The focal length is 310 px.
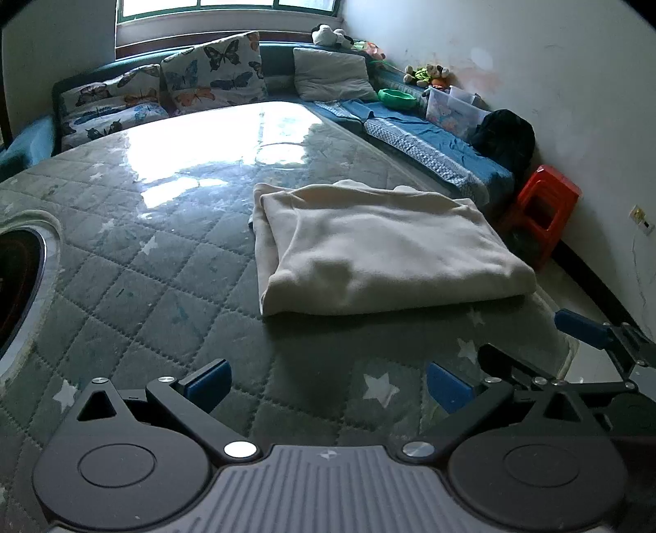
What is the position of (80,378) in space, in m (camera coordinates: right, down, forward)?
(-0.177, 0.063, 0.157)

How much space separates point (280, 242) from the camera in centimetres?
24.6

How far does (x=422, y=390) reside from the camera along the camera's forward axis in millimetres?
198

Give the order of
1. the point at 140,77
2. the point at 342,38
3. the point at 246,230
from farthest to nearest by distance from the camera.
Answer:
the point at 342,38
the point at 140,77
the point at 246,230

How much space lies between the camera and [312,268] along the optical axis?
21.6 centimetres

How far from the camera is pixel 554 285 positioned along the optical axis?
4.679 ft

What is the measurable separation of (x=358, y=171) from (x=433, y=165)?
1120 mm

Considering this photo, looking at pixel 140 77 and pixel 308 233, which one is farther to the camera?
pixel 140 77

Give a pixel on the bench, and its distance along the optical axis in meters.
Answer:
[163, 287], 0.221 meters

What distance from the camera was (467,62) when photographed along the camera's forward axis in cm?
148.9

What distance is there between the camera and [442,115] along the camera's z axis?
5.316 feet

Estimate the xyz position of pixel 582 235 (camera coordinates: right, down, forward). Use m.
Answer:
(1.538, -0.328, 1.353)

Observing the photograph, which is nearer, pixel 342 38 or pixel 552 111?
pixel 552 111

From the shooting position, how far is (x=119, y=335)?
0.611 feet

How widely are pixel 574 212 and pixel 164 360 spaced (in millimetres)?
2042

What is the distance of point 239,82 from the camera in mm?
1452

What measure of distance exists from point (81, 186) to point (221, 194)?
224mm

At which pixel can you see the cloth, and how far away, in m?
(381,250), 0.252 m
